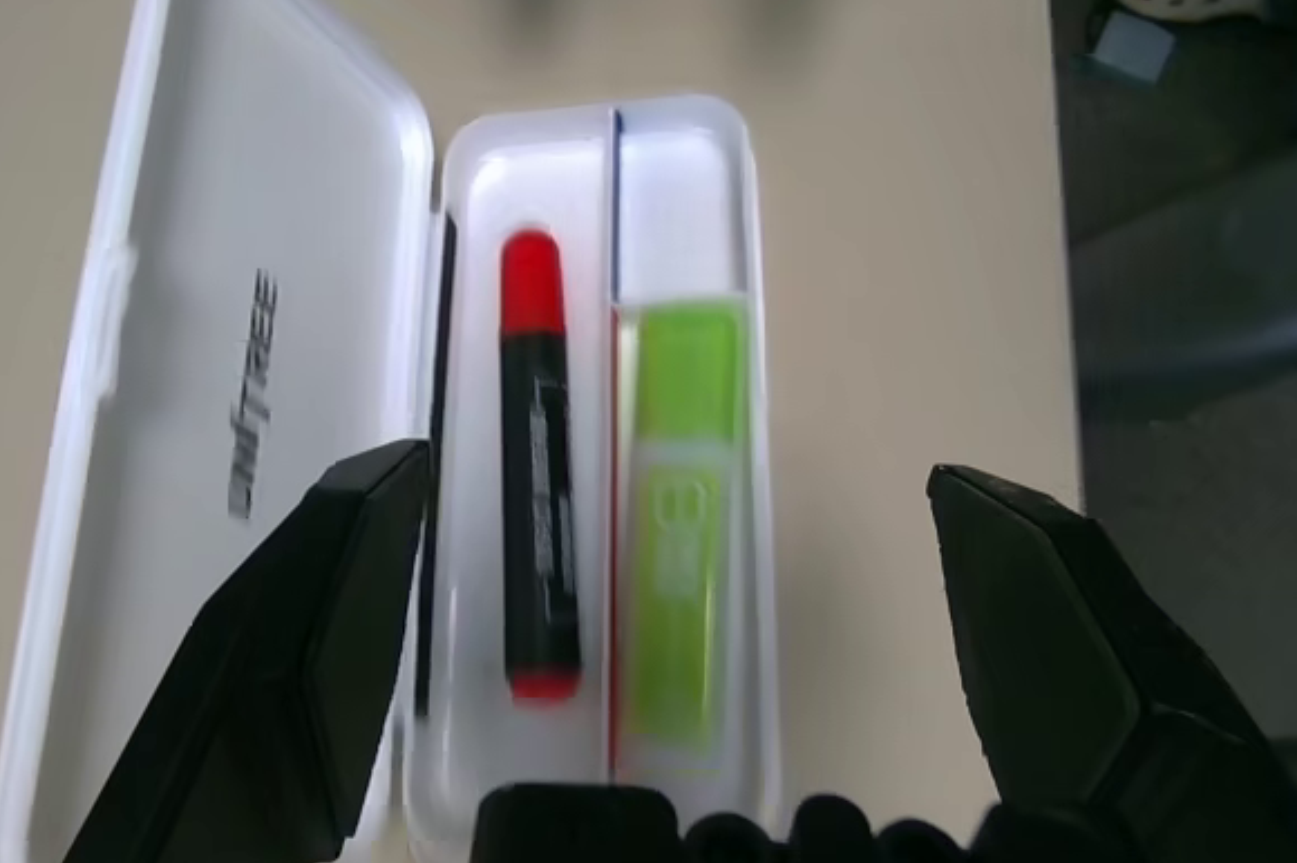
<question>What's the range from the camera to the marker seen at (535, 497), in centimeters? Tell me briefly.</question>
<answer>Looking through the camera, the marker seen at (535, 497) is about 21.5 centimeters away.</answer>
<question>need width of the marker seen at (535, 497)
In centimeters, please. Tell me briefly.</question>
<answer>The marker seen at (535, 497) measures 1.6 centimeters across.</answer>
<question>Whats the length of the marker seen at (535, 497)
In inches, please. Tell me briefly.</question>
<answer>Along its longest axis, the marker seen at (535, 497) measures 4.8 inches.</answer>
